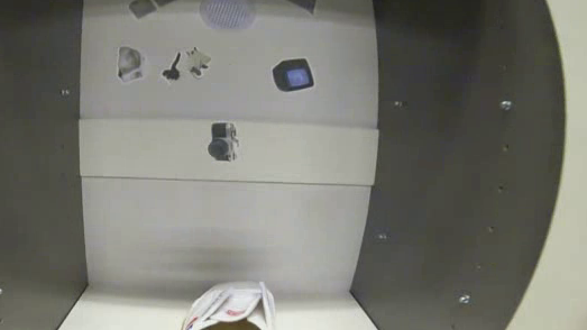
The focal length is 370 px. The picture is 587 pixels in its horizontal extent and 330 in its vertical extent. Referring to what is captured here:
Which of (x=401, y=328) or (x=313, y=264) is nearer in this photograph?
(x=401, y=328)

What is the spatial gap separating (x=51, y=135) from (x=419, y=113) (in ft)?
1.20

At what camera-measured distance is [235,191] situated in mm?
423

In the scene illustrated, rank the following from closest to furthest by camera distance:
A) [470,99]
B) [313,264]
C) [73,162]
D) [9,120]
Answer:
[9,120] → [470,99] → [73,162] → [313,264]

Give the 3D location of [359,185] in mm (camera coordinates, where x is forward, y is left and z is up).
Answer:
(452, -83, -27)

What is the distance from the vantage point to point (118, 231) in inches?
15.61

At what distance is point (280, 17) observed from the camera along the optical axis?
0.42 metres

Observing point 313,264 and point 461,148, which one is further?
point 313,264

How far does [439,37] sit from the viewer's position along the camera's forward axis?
313 millimetres

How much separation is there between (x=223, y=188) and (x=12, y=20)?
30.0cm

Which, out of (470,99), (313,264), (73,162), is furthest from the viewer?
(313,264)

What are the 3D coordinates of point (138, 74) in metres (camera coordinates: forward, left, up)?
(0.389, 0.172, 0.125)

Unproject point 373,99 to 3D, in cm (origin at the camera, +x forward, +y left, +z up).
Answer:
(44.7, -10.3, 9.2)

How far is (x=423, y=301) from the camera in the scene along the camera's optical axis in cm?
31.2

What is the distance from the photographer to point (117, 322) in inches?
12.34

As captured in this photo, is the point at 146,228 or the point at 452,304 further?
the point at 146,228

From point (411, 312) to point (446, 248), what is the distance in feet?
0.28

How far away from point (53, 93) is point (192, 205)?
0.700 feet

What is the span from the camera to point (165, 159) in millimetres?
401

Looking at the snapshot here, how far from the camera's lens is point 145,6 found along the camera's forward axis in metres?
0.38

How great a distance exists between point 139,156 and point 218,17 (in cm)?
21.5

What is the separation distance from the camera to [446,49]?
12.06 inches

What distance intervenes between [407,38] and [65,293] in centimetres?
49.0
